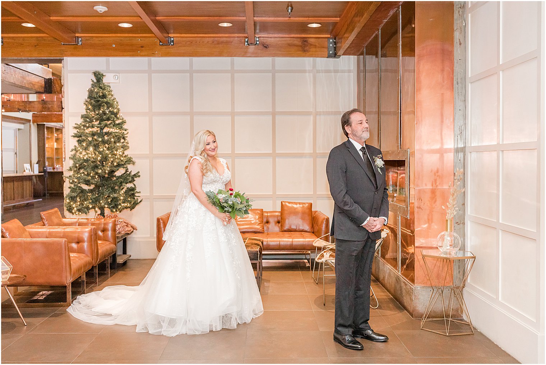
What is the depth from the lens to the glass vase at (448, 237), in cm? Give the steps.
Edge pixels: (448, 218), (448, 255)
Actual span parallel to the image plane ≈ 36.4 cm
Apparent span = 255 − 218 = 37 px
Focal length ≈ 430 px
Depth = focal length × actual span / apparent span = 430 × 36.4 / 37 = 423.0 cm
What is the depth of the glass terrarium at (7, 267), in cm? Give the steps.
Edge pixels: (3, 255), (3, 282)
Actual span parallel to the image plane ≈ 26.4 cm
Apparent span = 282 − 255 = 27 px
Depth = focal length × actual span / apparent span = 430 × 26.4 / 27 = 420.4 cm
